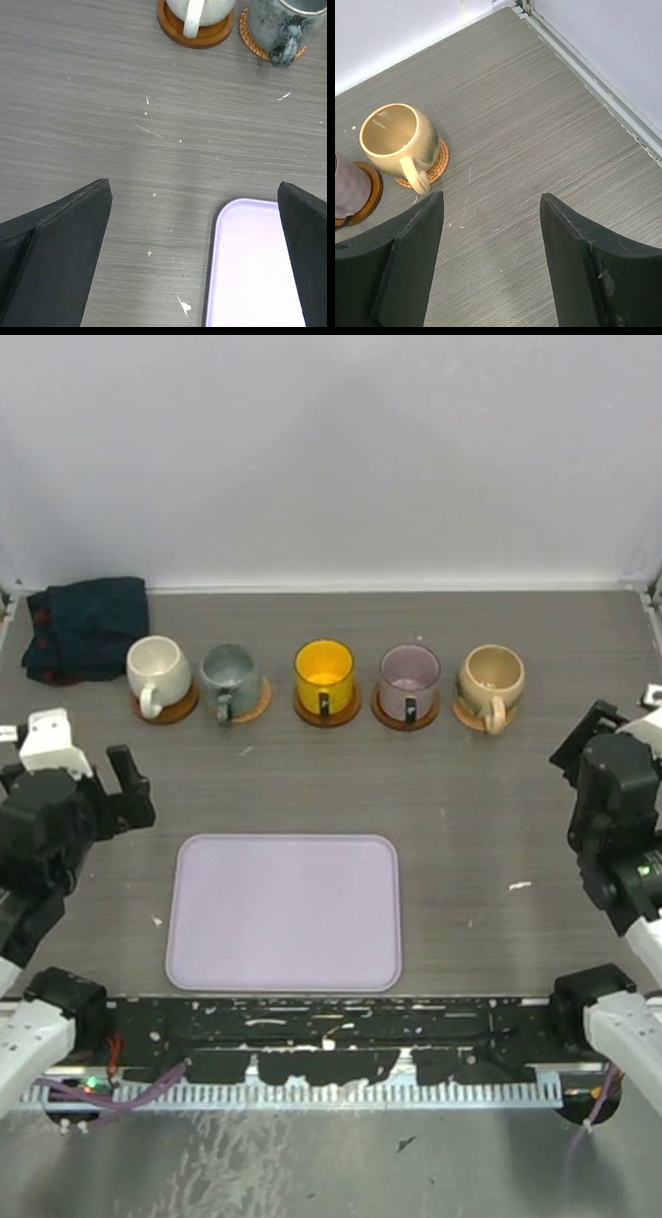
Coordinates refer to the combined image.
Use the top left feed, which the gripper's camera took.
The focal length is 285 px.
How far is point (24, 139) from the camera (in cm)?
32.4
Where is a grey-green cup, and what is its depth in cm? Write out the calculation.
Location: (288, 8)
Edges: (247, 23), (321, 23)
Size in pixels = 321 - 247 = 74 px
Actual size ≈ 8.9 cm
Distance = focal length × actual size / size in pixels = 285 × 8.9 / 74 = 34.3 cm
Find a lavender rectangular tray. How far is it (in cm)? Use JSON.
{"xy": [256, 270], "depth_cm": 32.5}
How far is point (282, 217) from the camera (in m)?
0.141
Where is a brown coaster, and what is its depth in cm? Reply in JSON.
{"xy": [212, 38], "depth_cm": 38.4}
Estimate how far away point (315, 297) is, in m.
0.102
